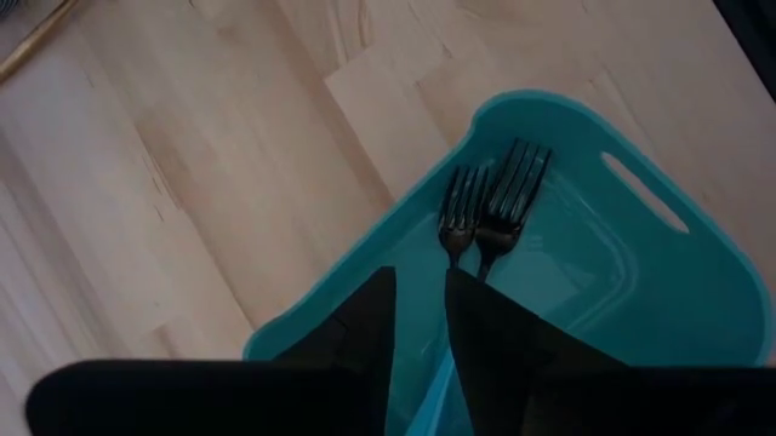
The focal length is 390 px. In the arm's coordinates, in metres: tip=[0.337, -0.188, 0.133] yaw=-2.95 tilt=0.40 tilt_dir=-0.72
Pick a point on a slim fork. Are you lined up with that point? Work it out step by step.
Slim fork: pixel (511, 195)
Going straight down, the gripper lands at: (462, 247)
Gap right in the image ≈ 0.027 m
Gap up in the image ≈ 0.030 m
Image right, in the arm's axes = (cos(yaw), sin(yaw)) = (cos(-2.95), sin(-2.95)) = (-0.982, -0.190)
Image up, in the arm's axes = (-sin(yaw), cos(yaw)) = (0.190, -0.982)
Move = gap right × image right + gap up × image up = 0.027 × (-0.982, -0.190) + 0.030 × (0.190, -0.982) = (-0.021, -0.035) m
New position = tip + move = (0.337, -0.188) + (-0.021, -0.035) = (0.316, -0.223) m
Distance to move = √((-0.021)² + (-0.035)²) = 0.041 m
Lined up (within 0.02 m)? 0.041 ≥ 0.02, so no
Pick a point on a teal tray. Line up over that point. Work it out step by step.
Teal tray: pixel (637, 279)
Going straight down, the gripper lands at: (462, 247)
Gap right in the image ≈ 0.096 m
Gap up in the image ≈ -0.017 m
Image right, in the arm's axes = (cos(yaw), sin(yaw)) = (cos(-2.95), sin(-2.95)) = (-0.982, -0.190)
Image up, in the arm's axes = (-sin(yaw), cos(yaw)) = (0.190, -0.982)
Move = gap right × image right + gap up × image up = 0.096 × (-0.982, -0.190) + (-0.017) × (0.190, -0.982) = (-0.098, -0.002) m
New position = tip + move = (0.337, -0.188) + (-0.098, -0.002) = (0.239, -0.190) m
Distance to move = √((-0.098)² + (-0.002)²) = 0.098 m
Lined up before the move (within 0.02 m)? 0.098 ≥ 0.02, so no
